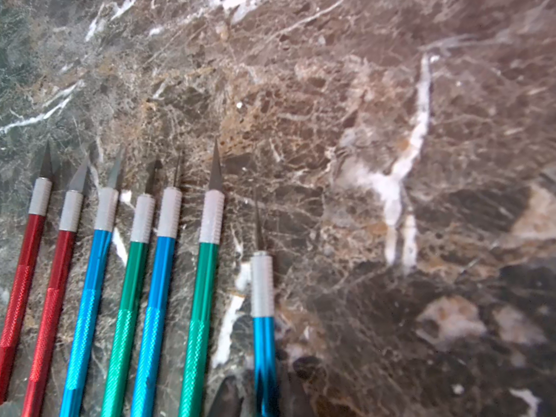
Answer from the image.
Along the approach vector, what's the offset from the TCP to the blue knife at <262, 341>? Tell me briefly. Approximately 1.0 cm.
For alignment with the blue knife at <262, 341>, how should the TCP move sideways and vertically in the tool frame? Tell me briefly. Shift 0.1 cm right and 0.8 cm up.
